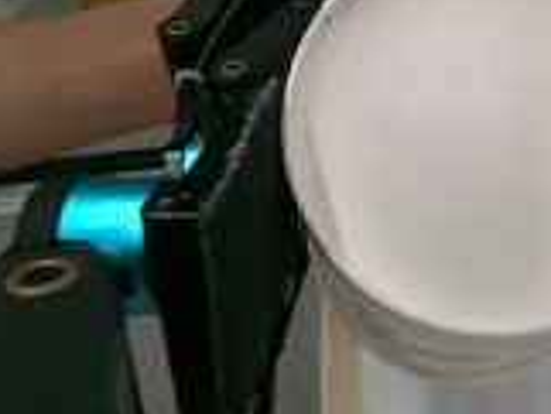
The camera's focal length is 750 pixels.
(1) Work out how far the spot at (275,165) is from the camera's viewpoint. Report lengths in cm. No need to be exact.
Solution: It's 10 centimeters away.
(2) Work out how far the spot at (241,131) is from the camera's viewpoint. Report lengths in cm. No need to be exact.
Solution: It's 9 centimeters away.
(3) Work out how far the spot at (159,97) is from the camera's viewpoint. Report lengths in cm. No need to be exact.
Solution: It's 31 centimeters away.
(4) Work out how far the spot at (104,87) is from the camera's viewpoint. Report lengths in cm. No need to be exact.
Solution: It's 32 centimeters away.
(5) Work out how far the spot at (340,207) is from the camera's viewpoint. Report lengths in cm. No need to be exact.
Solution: It's 10 centimeters away.
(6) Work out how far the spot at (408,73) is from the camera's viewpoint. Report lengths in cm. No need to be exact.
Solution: It's 10 centimeters away.
